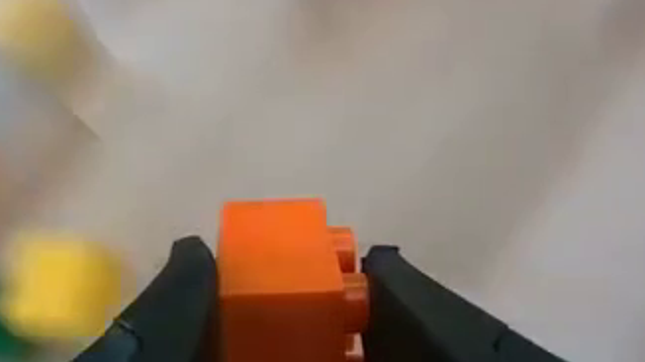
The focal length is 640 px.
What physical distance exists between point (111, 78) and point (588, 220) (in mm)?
191

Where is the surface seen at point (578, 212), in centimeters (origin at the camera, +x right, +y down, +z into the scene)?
(8.2, 1.0, 22.2)

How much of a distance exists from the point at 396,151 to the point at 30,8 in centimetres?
15.7

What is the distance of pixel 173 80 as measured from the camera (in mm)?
262

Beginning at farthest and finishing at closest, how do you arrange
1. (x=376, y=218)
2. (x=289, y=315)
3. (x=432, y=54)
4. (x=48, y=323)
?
(x=432, y=54)
(x=376, y=218)
(x=48, y=323)
(x=289, y=315)

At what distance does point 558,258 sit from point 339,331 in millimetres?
144

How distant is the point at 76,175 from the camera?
251 mm

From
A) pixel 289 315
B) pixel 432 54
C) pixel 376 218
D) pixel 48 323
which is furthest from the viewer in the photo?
pixel 432 54

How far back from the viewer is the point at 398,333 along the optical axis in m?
0.09

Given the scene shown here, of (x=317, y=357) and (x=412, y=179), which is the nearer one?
(x=317, y=357)

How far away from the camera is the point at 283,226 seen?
0.11m

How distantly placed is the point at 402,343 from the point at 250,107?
0.18m

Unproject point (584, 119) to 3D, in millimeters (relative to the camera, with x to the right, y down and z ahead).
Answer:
(89, -21, 233)

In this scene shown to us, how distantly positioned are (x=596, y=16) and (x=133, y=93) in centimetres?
18.1

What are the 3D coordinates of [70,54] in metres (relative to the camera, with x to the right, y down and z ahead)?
(-0.109, -0.055, 0.263)

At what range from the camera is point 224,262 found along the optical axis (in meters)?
0.10

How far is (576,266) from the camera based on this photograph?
215 mm

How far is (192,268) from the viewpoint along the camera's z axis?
0.09 m

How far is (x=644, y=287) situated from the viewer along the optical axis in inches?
8.30

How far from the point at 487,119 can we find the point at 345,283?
0.16 m

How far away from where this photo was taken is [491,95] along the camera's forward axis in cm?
24.1

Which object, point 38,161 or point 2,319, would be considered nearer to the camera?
point 2,319

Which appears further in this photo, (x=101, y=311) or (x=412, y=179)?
(x=412, y=179)
